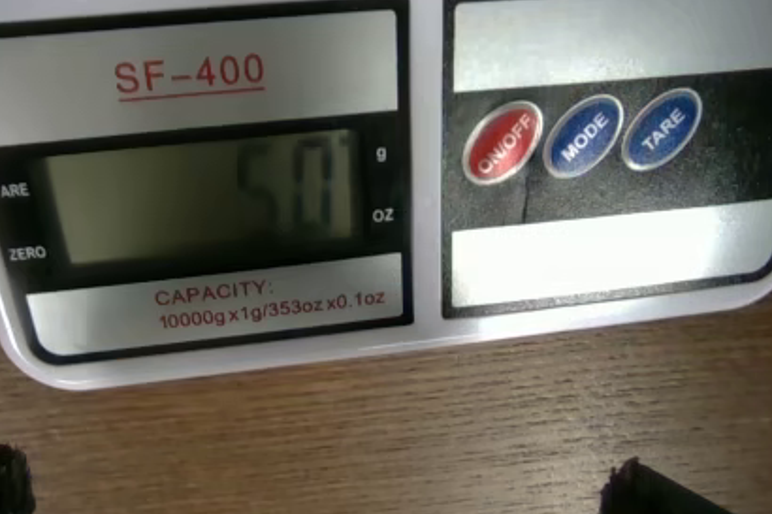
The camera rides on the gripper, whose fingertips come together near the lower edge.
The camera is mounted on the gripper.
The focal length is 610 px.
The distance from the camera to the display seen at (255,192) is 4 inches.
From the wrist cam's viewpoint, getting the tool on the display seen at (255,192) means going up.
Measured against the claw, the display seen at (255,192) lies left.
